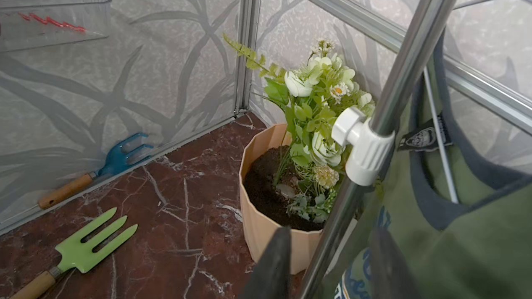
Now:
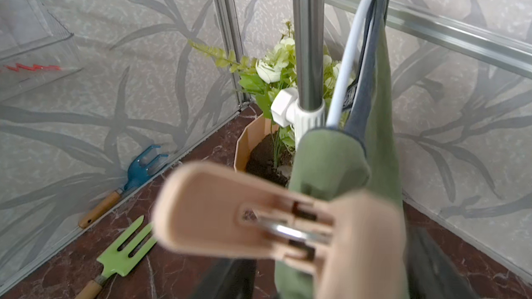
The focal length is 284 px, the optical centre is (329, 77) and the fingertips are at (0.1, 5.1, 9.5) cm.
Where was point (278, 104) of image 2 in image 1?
[343, 123]
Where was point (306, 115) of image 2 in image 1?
[377, 140]
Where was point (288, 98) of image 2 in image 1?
[354, 118]
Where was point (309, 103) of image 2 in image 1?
[382, 129]
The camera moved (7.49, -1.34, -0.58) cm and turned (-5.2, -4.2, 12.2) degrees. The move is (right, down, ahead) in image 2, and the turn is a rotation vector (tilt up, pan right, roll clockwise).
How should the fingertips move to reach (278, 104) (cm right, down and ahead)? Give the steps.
Same point in image 1: (343, 123)
Lens distortion: small
Corrected for the turn = (343, 123) rotated by (5.2, 4.2, -12.2) degrees = (370, 91)
Parallax in x = 370 - 278 = 92 px
Pixels from centre = 370 - 329 = 41 px
Depth = (focal length × move right - pixels from centre × move ahead) / parallax = (284 × 7.49 - 41 × (-0.58)) / 92 = (2127.16 - (-23.78)) / 92 = 2150.94 / 92 = 23.4 cm
Right of the camera = (x - centre x) × depth / focal length = (278 - 329) × 23.4 / 284 = -4.2 cm
Down from the camera = (y - centre y) × depth / focal length = (104 - 77) × 23.4 / 284 = 2.2 cm
From the fingertips = (right, down, depth) - fingertips = (-4.2, 2.2, 23.4) - (0.1, 5.1, 9.5) = (-4.3, -2.9, 13.9) cm
Would the fingertips close on that exact spot? no
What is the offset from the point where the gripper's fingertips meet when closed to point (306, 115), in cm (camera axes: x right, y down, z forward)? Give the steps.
Same point in image 1: (377, 140)
Lens distortion: small
Corrected for the turn = (377, 140) rotated by (5.2, 4.2, -12.2) degrees = (407, 101)
Parallax in x = 407 - 306 = 101 px
Pixels from centre = 407 - 329 = 78 px
Depth = (focal length × move right - pixels from centre × move ahead) / parallax = (284 × 7.49 - 78 × (-0.58)) / 101 = (2127.16 - (-45.24)) / 101 = 2172.4 / 101 = 21.5 cm
Right of the camera ≈ -1.8 cm
Down from the camera ≈ 2.7 cm
From the fingertips = (right, down, depth) - fingertips = (-1.8, 2.7, 21.5) - (0.1, 5.1, 9.5) = (-1.9, -2.4, 12.0) cm
Would the fingertips close on that exact spot? no
